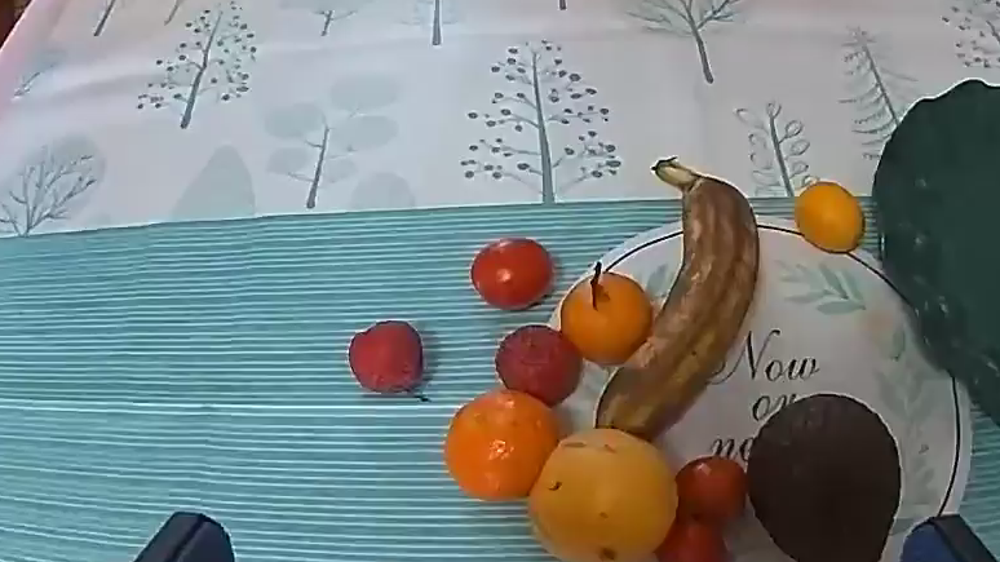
Prompt: To push the overripe banana off the farther of the photo's left and right edges, which side of it do I poke, right or left?
Response: Right

Prompt: To drag the dark avocado away from the stemmed tangerine near 605,317, should I pull it leftward in the picture?
Response: No

Prompt: Tap the stemmed tangerine near 605,317 on its side farthest from the dark avocado. Does it scoot left or right as the camera sees it?
Response: Right

